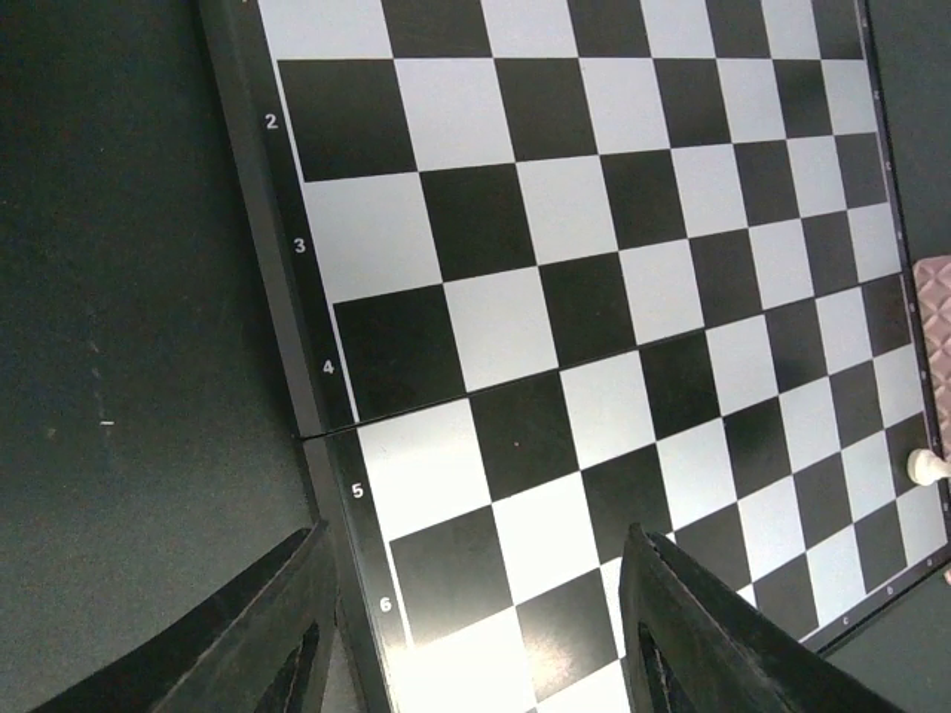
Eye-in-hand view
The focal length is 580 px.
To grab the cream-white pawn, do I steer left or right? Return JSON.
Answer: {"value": "right"}
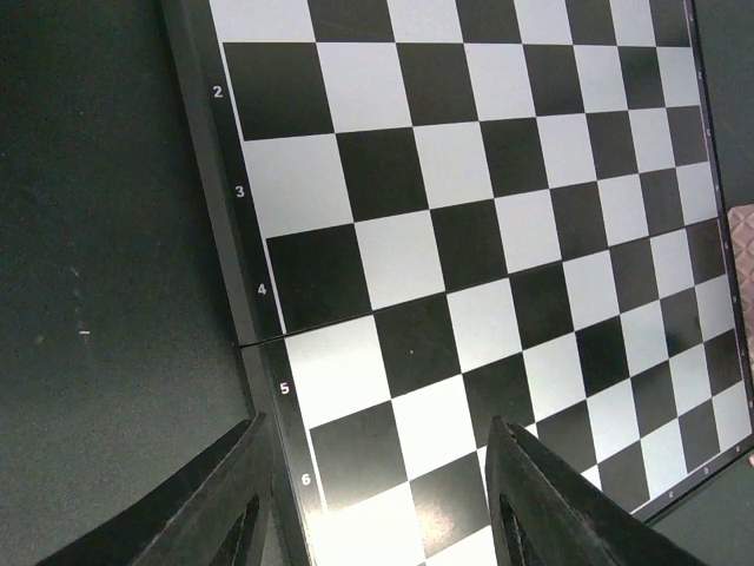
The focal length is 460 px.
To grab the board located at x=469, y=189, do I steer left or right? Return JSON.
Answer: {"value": "right"}
